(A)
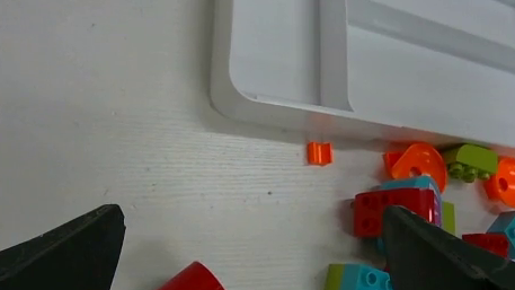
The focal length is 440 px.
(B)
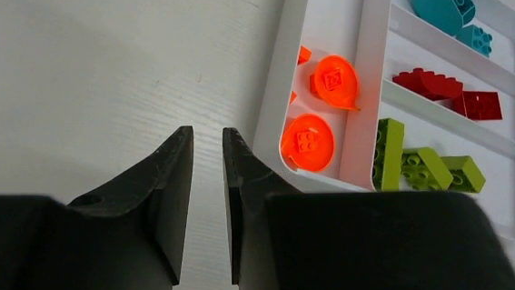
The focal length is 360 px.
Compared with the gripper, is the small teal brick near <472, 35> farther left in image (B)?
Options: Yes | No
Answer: No
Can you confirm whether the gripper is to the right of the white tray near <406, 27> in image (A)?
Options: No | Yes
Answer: No
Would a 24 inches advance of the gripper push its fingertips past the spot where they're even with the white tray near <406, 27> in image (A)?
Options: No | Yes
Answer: Yes
